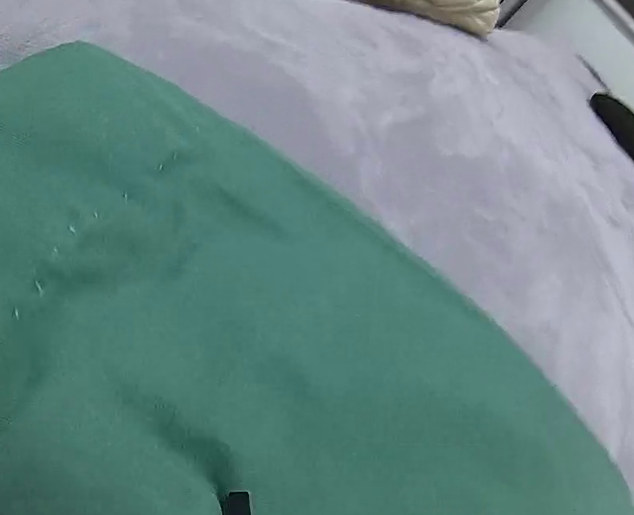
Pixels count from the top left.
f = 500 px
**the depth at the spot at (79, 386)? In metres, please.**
0.085

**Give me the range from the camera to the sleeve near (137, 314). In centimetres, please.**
10.3

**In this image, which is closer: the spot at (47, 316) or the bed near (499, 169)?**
spot at (47, 316)

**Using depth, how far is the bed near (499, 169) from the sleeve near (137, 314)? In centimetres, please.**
24.7

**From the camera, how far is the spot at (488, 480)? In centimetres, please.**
13.9

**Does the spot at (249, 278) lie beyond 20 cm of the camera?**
no

